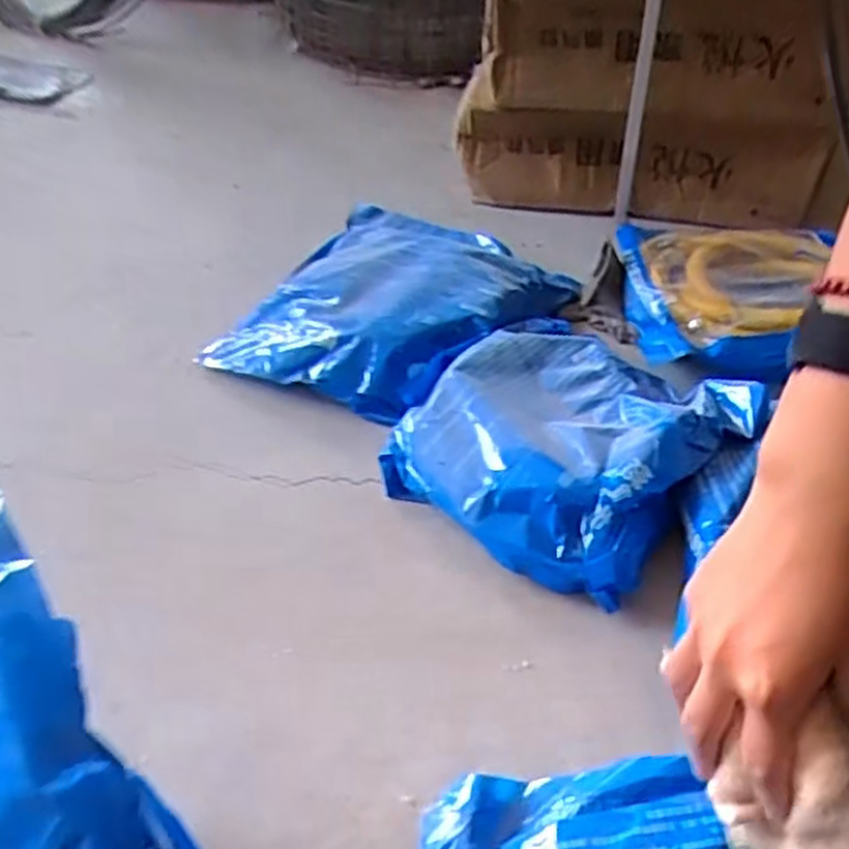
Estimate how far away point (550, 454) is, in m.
0.64
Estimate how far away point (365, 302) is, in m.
0.80
